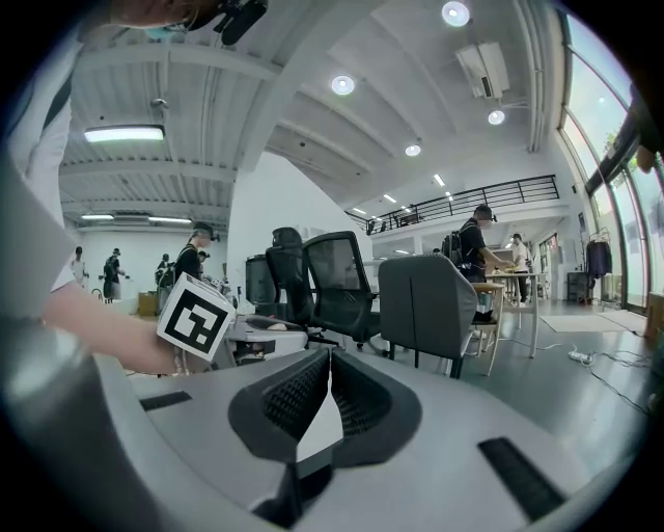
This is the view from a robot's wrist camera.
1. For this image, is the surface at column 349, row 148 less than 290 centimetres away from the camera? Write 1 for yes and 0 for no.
0
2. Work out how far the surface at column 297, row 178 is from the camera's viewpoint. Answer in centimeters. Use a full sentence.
The surface at column 297, row 178 has a depth from the camera of 324 centimetres.
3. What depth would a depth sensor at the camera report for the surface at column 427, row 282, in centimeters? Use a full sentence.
The z-distance from the camera to the surface at column 427, row 282 is 53 centimetres.
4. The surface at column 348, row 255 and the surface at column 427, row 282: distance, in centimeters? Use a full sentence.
The distance from the surface at column 348, row 255 to the surface at column 427, row 282 is 43 centimetres.
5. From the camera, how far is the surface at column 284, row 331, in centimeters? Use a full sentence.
The surface at column 284, row 331 appears at a camera distance of 21 centimetres.
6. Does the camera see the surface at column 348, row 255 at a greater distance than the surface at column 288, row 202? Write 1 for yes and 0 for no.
0
